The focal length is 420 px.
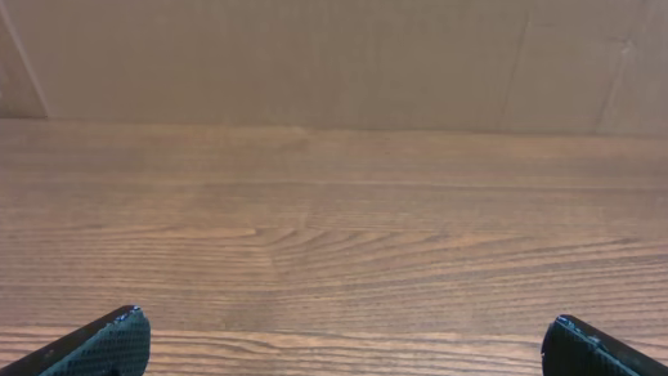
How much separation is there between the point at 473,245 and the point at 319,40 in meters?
0.328

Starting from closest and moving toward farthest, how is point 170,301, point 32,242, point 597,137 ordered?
point 170,301 < point 32,242 < point 597,137

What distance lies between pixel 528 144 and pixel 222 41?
438mm

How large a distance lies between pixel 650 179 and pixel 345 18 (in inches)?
16.79

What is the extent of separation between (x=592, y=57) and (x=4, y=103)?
82.7 cm

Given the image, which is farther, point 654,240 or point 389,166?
point 389,166

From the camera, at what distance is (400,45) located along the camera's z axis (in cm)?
54.3

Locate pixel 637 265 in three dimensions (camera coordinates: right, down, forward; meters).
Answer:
(0.270, 0.069, 0.359)

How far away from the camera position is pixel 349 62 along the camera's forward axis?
558 mm

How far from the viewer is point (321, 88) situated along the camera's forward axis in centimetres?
57.9

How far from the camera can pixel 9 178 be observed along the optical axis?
0.483 meters

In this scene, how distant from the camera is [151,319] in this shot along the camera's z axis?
1.011 ft

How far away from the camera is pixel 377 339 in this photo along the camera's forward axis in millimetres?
294

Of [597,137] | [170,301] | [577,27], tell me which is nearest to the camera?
[170,301]

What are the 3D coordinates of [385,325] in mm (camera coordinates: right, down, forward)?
(38, 100, 304)

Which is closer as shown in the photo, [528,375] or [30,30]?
[528,375]

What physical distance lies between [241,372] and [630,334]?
27.8 cm

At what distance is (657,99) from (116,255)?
2.297 ft

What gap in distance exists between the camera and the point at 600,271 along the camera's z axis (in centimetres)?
35.3

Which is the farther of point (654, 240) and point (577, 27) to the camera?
point (577, 27)

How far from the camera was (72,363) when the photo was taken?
0.072 metres

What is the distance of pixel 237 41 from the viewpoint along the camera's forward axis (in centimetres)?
55.0

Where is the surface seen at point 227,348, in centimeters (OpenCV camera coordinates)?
(-7.2, 10.9, 28.7)
